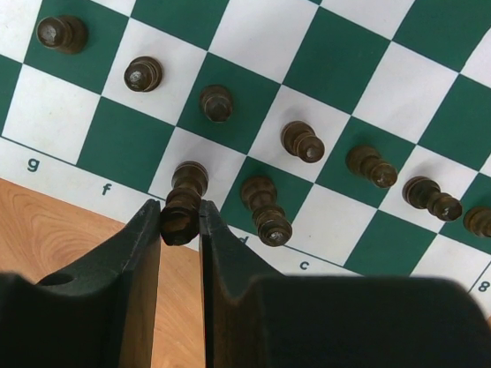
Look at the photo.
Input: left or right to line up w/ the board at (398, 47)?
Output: right
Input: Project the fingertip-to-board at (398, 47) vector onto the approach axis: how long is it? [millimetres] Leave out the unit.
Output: 67
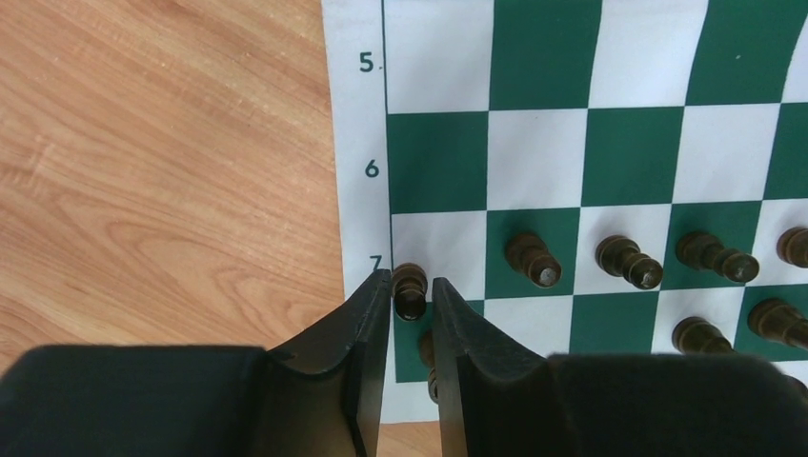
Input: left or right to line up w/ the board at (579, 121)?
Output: right
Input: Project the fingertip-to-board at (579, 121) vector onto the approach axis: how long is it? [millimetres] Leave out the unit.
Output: 48
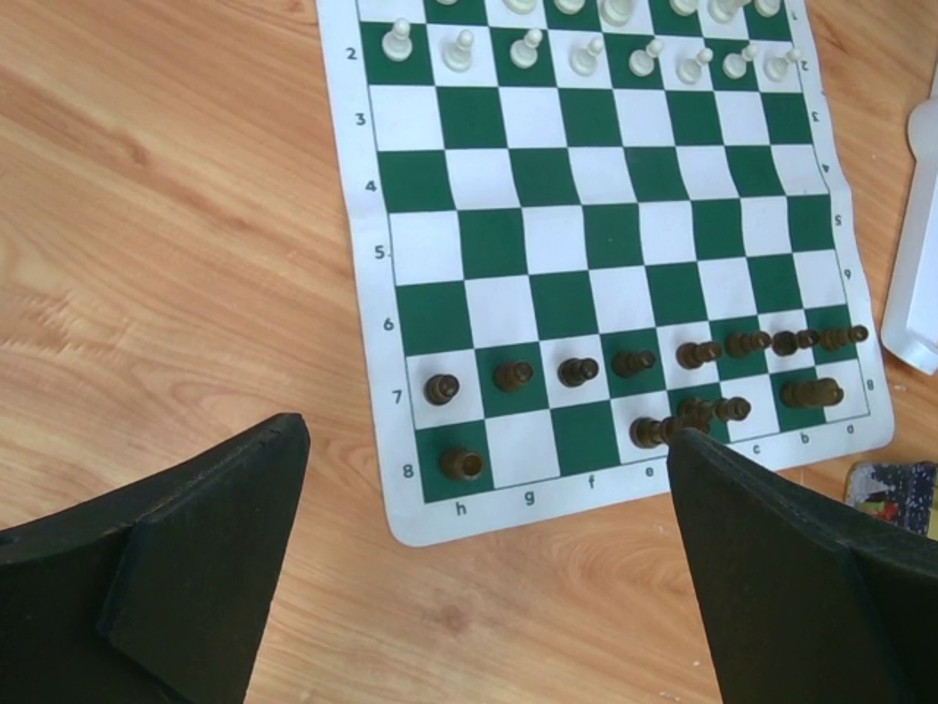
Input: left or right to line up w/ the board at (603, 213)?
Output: right
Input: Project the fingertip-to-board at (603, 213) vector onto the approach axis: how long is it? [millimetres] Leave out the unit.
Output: 219
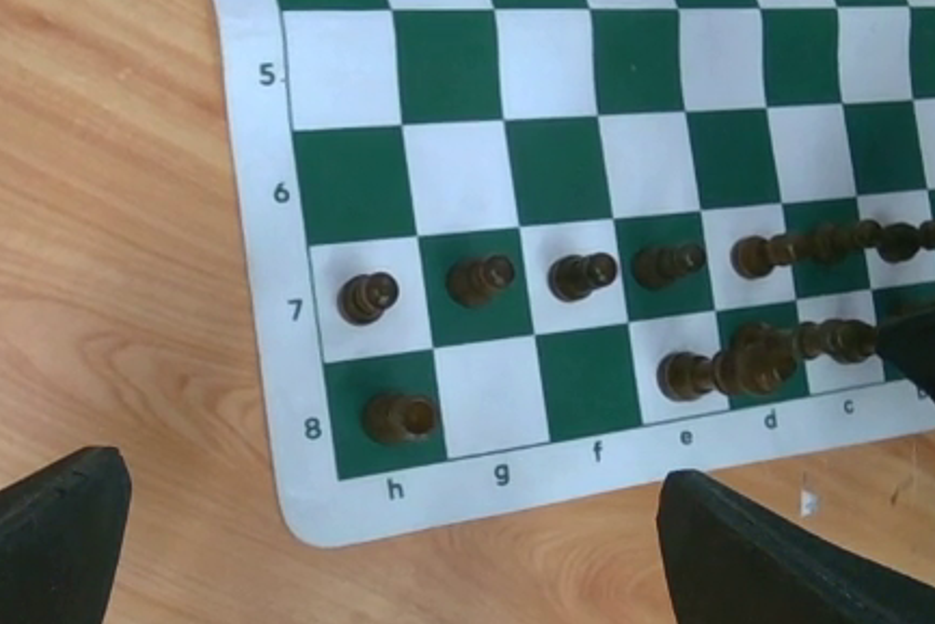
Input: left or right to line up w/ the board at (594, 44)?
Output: right
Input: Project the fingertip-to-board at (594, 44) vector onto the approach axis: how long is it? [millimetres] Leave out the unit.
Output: 219
